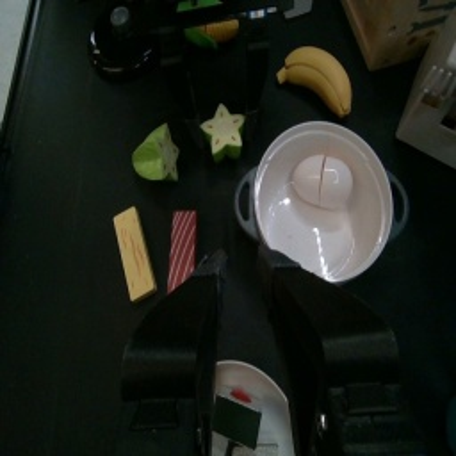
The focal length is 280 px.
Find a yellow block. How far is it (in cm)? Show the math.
Location: (138, 271)
Edge pixels: (122, 257), (146, 251)
Apparent size = sqrt((146 - 122)^2 + (257 - 251)^2) = 25 px
Physical size: about 2.5 cm
Distance from the camera = focal length * physical size / apparent size = 280 * 2.5 / 25 = 28.0 cm
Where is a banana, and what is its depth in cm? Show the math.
Location: (317, 70)
Edge pixels: (287, 58), (351, 94)
Apparent size = sqrt((351 - 287)^2 + (94 - 58)^2) = 73 px
Physical size: about 7.7 cm
Distance from the camera = focal length * physical size / apparent size = 280 * 7.7 / 73 = 29.5 cm
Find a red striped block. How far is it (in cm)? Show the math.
Location: (184, 221)
Edge pixels: (172, 250), (195, 252)
Apparent size = sqrt((195 - 172)^2 + (252 - 250)^2) = 23 px
Physical size: about 2.3 cm
Distance from the camera = focal length * physical size / apparent size = 280 * 2.3 / 23 = 28.0 cm
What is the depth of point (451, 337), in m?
0.236
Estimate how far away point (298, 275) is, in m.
0.107
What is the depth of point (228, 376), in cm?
21.9
